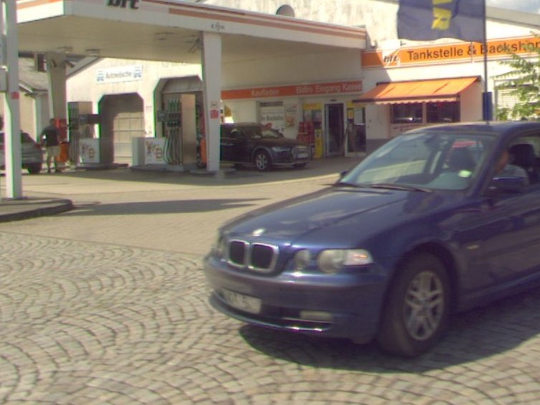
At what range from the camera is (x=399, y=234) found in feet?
13.9

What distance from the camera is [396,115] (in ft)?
107

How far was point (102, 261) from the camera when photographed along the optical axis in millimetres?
8201

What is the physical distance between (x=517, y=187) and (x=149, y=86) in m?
34.1

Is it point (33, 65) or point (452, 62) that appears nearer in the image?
point (452, 62)

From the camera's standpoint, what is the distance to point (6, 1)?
1514 centimetres

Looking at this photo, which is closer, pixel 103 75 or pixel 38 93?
pixel 103 75

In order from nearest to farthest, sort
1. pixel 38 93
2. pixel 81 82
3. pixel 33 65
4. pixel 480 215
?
pixel 480 215 → pixel 81 82 → pixel 38 93 → pixel 33 65

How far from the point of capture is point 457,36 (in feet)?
33.2

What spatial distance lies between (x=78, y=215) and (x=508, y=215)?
31.2 feet

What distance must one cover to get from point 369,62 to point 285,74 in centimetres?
464

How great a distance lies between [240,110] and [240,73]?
5.28 feet

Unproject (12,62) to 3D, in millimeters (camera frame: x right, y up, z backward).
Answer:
(-4917, 2712, -15271)

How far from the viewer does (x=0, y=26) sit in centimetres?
1515

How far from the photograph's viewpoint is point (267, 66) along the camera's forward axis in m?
31.3

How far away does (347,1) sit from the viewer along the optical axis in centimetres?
2781

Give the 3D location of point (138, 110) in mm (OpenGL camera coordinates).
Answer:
(-6584, 4673, -39169)

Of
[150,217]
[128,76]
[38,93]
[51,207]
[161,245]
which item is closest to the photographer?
[161,245]

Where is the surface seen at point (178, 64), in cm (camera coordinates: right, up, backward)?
(-426, 642, -3566)

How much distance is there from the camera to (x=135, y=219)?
1239 cm

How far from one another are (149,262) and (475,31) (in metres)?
5.69

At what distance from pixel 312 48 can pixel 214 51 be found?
6.14m

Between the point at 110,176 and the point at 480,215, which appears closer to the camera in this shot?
the point at 480,215
